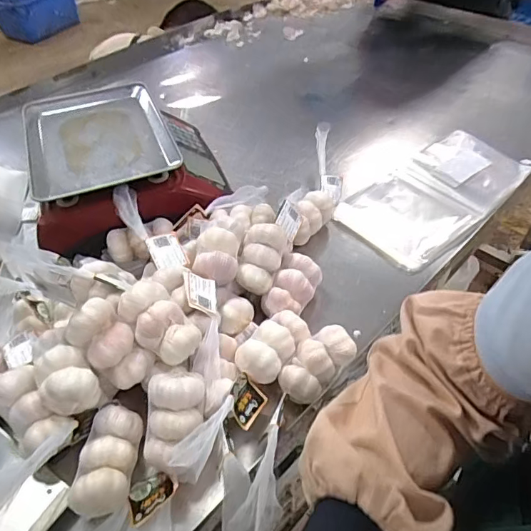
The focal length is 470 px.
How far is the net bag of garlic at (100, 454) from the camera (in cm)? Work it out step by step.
Endpoints: (121, 405), (89, 519)
Physical size ≈ 13.6 cm
Apparent size = sqrt((121 - 89)^2 + (519 - 405)^2) = 118 px
Depth = focal length * physical size / apparent size = 470 * 13.6 / 118 = 54.2 cm
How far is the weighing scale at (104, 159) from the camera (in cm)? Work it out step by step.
Endpoints: (30, 189), (214, 156)
Physical size ≈ 34.3 cm
Apparent size = sqrt((214 - 30)^2 + (189 - 156)^2) = 187 px
Depth = focal length * physical size / apparent size = 470 * 34.3 / 187 = 86.2 cm
